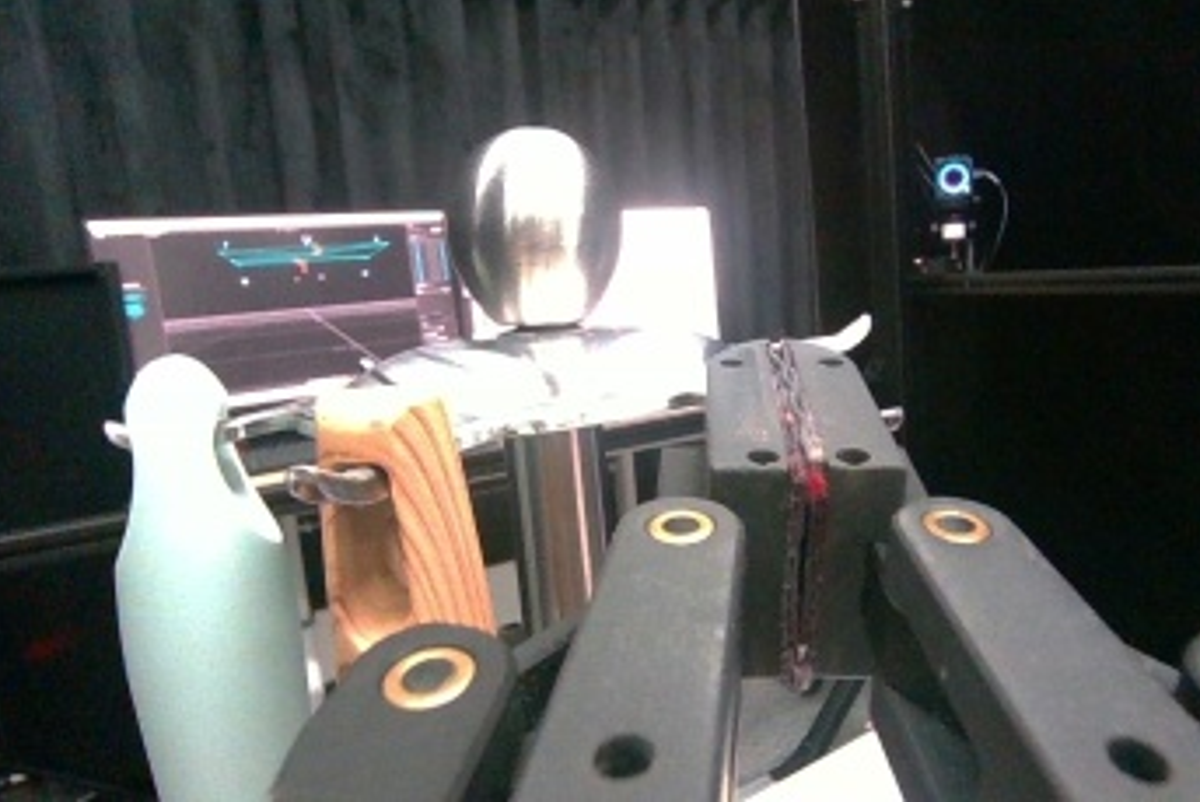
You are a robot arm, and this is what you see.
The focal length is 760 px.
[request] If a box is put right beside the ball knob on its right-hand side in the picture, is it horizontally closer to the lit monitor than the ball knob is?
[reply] No.
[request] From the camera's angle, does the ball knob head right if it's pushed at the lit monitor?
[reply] No.
